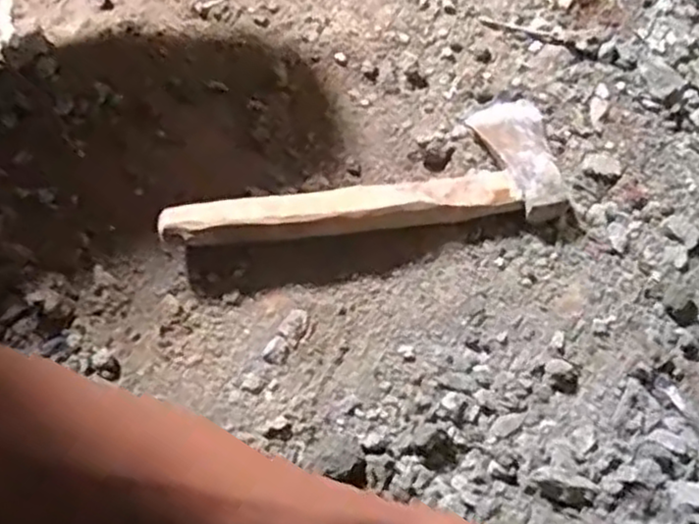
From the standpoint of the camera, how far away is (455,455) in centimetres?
46.1

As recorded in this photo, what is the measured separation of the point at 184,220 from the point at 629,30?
0.385 metres

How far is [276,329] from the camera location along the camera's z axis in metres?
0.509

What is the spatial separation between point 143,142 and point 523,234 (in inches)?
11.51

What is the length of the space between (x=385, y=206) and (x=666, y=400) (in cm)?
23.2

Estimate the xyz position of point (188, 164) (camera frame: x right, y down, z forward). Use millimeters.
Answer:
(-116, -72, 566)

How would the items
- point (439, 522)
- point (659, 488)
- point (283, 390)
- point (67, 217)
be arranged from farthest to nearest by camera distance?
point (67, 217)
point (283, 390)
point (659, 488)
point (439, 522)

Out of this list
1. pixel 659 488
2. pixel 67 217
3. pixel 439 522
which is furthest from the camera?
pixel 67 217

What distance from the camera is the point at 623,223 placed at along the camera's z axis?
0.512 meters

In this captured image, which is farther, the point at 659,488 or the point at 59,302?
the point at 59,302

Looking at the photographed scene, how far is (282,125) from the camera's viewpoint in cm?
57.4

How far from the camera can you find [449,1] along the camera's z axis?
0.596 metres

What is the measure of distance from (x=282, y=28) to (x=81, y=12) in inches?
6.46

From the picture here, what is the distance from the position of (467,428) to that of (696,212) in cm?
23.7

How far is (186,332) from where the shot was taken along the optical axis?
0.516 metres

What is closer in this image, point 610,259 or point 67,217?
point 610,259

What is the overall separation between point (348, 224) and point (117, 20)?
284mm

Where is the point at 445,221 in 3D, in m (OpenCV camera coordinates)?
(0.069, -0.029, 0.510)

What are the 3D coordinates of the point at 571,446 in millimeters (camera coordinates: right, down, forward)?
(142, 119, 445)

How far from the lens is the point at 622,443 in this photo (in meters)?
0.444

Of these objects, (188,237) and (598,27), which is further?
(598,27)

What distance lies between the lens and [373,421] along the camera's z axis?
0.477 meters

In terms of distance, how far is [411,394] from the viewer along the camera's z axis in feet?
1.572
